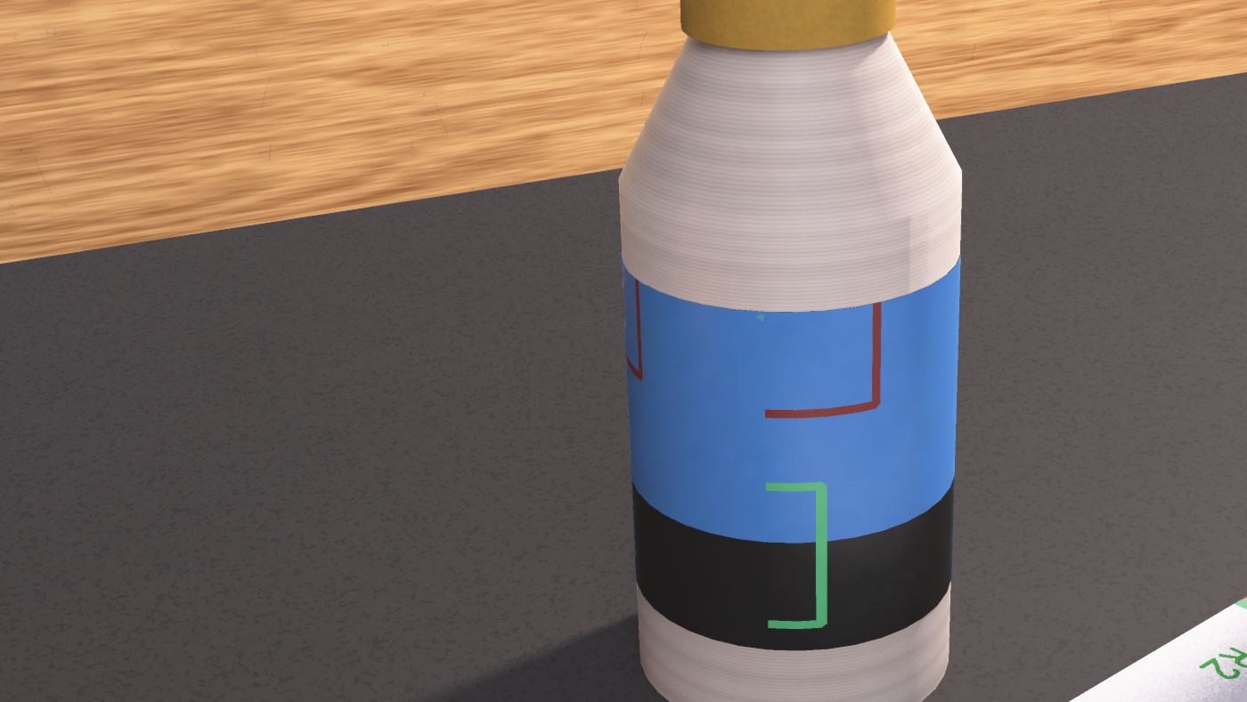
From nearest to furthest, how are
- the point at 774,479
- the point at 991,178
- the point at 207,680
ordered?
the point at 774,479 → the point at 207,680 → the point at 991,178

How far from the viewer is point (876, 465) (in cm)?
27.6

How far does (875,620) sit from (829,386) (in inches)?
1.56

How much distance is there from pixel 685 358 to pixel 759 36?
0.151 feet

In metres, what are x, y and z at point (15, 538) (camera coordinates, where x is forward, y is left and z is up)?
(0.360, 0.112, -0.035)

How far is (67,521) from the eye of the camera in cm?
36.5

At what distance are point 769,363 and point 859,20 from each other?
0.048m

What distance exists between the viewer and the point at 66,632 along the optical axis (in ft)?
1.077

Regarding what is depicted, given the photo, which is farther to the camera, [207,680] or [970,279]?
[970,279]

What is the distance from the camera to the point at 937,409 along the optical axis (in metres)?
0.281

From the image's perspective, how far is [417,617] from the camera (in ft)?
1.075

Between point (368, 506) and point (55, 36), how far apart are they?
19.09 inches

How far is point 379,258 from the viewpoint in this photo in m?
0.488

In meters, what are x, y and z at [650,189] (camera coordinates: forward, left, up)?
(0.271, -0.004, 0.022)

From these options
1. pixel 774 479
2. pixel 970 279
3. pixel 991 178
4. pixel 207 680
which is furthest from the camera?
pixel 991 178

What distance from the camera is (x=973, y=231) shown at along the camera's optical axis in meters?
0.488

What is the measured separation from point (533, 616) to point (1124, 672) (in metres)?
0.100

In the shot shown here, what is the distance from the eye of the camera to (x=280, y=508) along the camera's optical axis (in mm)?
366

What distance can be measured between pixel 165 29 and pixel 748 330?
587 mm

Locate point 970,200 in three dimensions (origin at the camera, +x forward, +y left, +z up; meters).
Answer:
(0.510, -0.091, 0.039)

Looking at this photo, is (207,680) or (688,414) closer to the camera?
(688,414)

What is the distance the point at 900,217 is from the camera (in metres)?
0.263
